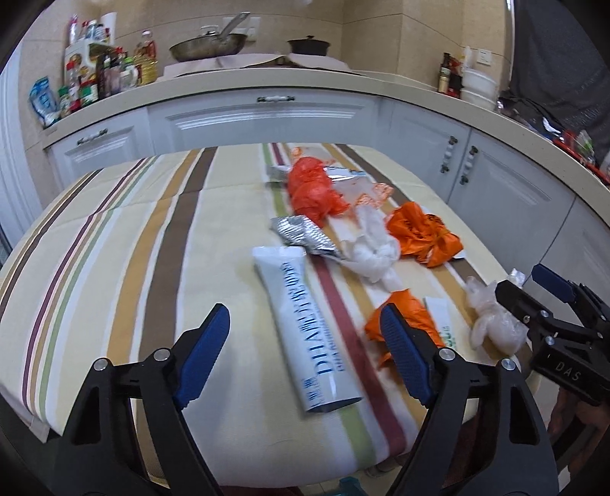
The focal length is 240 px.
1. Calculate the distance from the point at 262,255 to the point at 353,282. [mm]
77 mm
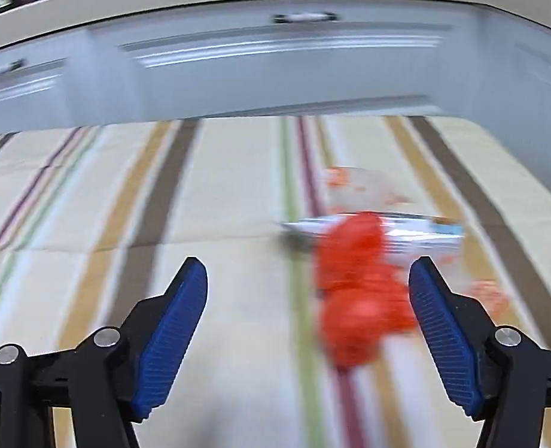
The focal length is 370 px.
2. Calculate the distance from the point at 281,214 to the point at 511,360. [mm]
245 mm
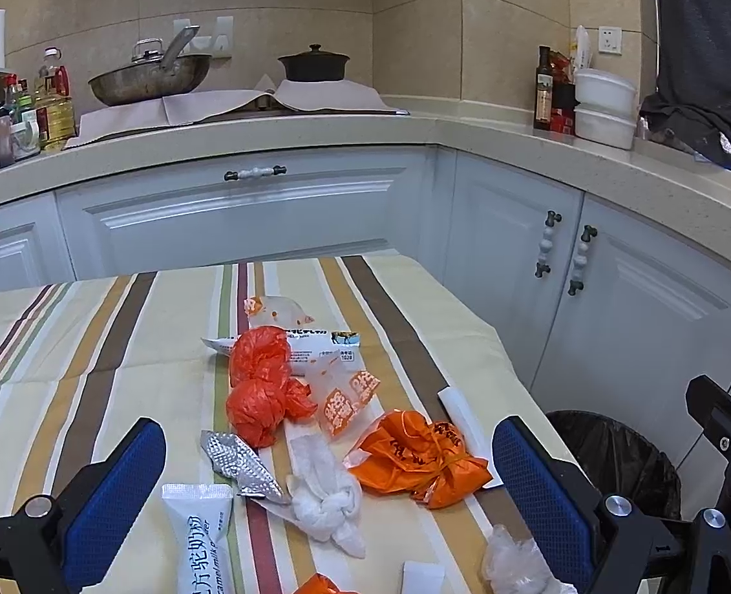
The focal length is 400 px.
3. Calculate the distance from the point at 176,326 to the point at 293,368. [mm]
154 mm
